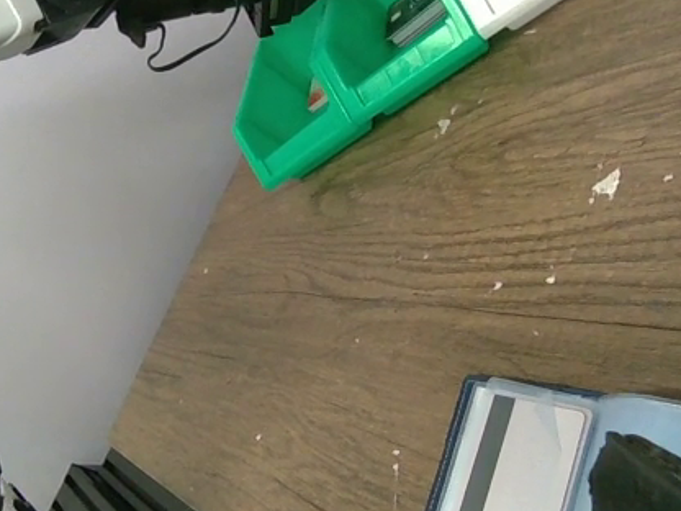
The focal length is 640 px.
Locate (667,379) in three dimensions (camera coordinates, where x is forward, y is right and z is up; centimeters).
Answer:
(27.7, 13.5, -5.1)

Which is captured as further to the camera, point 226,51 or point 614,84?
point 226,51

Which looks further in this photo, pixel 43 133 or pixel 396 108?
pixel 43 133

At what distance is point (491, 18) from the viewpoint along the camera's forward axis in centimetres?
43.9

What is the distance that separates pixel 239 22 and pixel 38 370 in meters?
0.512

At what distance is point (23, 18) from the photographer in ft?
1.280

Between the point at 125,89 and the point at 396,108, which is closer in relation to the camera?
the point at 396,108

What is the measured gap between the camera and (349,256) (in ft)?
1.625

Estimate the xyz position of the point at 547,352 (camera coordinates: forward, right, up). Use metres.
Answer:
(0.325, 0.101, -0.048)

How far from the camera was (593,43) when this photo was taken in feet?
1.340

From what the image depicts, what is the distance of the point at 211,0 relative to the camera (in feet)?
1.592

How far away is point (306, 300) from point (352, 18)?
0.843 ft

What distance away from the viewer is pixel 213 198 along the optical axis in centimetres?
82.1

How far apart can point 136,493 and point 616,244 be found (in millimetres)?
467

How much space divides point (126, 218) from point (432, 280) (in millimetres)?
466

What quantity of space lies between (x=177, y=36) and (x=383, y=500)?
2.106 ft

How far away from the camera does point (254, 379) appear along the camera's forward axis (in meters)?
0.508

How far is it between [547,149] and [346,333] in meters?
0.178

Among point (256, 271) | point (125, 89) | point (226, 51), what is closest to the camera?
point (256, 271)

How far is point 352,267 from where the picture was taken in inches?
19.06

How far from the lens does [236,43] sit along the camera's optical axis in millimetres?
844

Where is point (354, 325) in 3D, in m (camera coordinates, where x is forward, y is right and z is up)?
(0.449, 0.009, -0.048)

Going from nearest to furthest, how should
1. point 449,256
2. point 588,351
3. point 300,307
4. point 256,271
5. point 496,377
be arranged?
point 588,351, point 496,377, point 449,256, point 300,307, point 256,271
